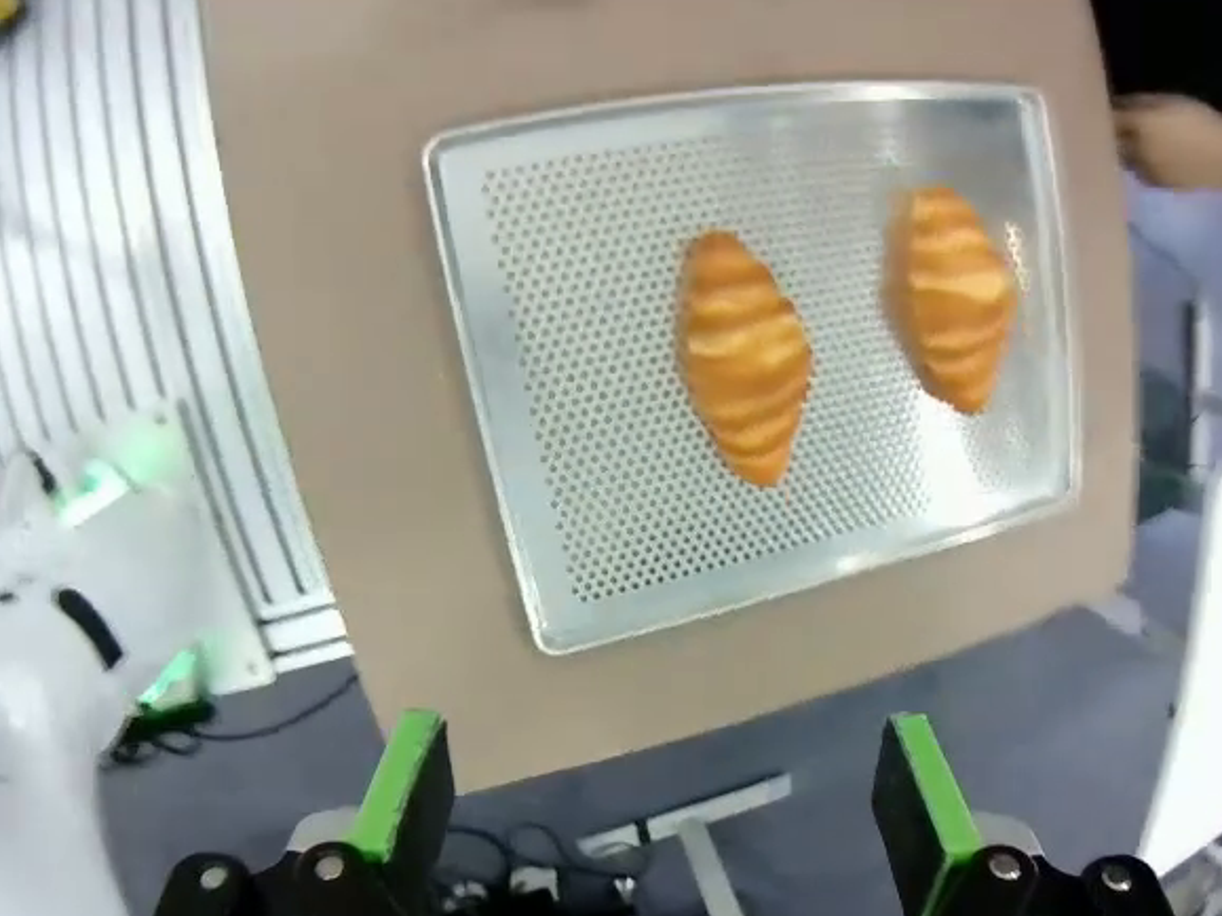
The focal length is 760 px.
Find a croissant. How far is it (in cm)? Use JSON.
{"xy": [743, 353], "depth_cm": 39.3}
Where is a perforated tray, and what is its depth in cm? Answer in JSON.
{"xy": [566, 212], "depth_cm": 39.2}
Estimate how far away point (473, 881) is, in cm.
157.9
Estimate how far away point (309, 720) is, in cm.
140.8
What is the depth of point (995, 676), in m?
1.739
